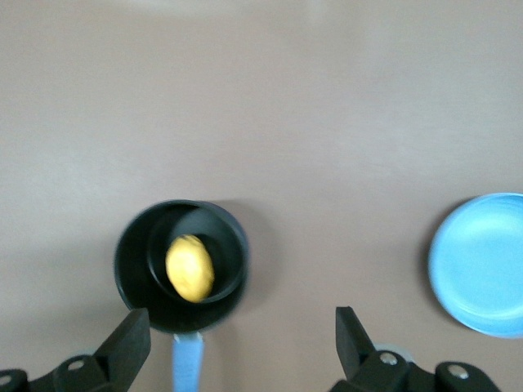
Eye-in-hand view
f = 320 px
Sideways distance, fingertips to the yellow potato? 8.8 centimeters to the left
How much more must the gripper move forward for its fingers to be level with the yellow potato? 25.9 centimeters
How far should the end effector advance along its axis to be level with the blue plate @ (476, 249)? 27.9 centimeters
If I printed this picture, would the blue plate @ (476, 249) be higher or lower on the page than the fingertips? higher
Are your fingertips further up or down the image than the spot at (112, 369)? up
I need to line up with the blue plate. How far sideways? 32.0 centimeters to the right
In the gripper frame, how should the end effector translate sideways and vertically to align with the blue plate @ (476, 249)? 32.0 centimeters to the right; 4.8 centimeters down
